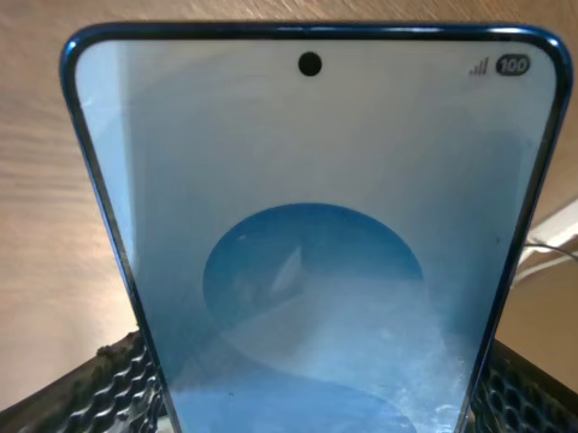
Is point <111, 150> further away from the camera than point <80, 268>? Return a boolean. False
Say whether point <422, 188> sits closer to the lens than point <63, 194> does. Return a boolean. True
